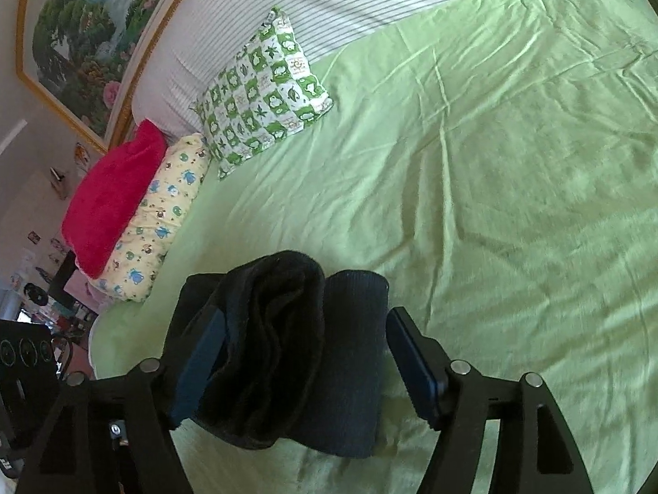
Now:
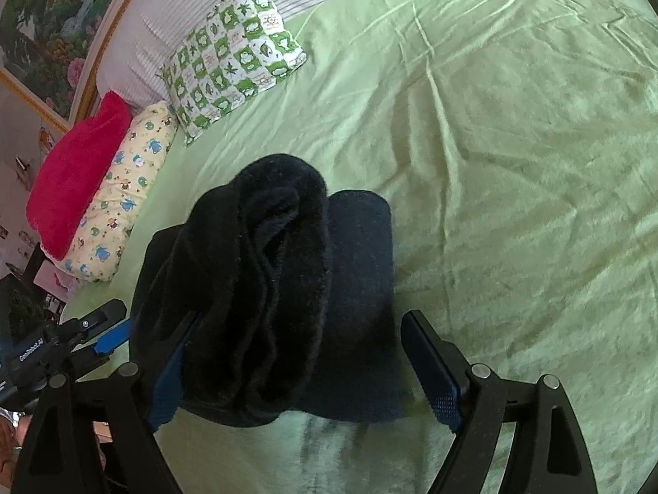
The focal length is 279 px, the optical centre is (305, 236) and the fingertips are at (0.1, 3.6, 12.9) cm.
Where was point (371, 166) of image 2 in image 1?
[381, 233]
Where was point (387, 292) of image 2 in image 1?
[373, 358]
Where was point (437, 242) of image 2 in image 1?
[423, 317]
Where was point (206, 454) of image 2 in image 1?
[220, 466]
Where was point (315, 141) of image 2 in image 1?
[335, 199]
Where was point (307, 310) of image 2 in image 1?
[301, 370]
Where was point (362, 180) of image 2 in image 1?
[371, 246]
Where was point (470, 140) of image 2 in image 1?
[467, 219]
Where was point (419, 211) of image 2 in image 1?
[414, 286]
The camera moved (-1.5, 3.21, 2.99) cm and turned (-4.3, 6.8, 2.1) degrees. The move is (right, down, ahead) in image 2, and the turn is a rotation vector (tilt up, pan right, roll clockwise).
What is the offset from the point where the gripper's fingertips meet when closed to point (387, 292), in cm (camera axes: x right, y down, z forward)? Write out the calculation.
In image 1: (373, 358)
Lens distortion: too large to triangulate
Depth by eye ≈ 12.9 cm
Right of the camera ≈ 4.0 cm
Down from the camera ≈ 2.7 cm
Offset = (right, down, depth) - fingertips = (4.0, 2.7, 12.9) - (0.1, 3.6, 12.9) = (3.9, -0.9, 0.0) cm
Would the fingertips close on that exact spot? maybe
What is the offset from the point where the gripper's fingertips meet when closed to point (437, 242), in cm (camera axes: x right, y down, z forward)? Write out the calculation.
In image 1: (423, 317)
Lens distortion: noticeable, but triangulation still works here
Without the rotation = (423, 317) rotated by (4.3, -6.8, -2.1) degrees = (386, 288)
Shift in x = 386 - 437 = -51 px
Pixels from centre = 386 - 305 = 81 px
Depth = (focal length · move right - pixels from centre · move ahead) / shift = (279 · (-1.5) - 81 · 2.99) / (-51) = (-418.5 - 242.19) / (-51) = -660.69 / (-51) = 13.0 cm
Right of the camera ≈ 6.7 cm
Down from the camera ≈ 0.3 cm
Offset = (right, down, depth) - fingertips = (6.7, 0.3, 13.0) - (0.1, 3.6, 12.9) = (6.6, -3.3, 0.1) cm
Would the fingertips close on that exact spot? no
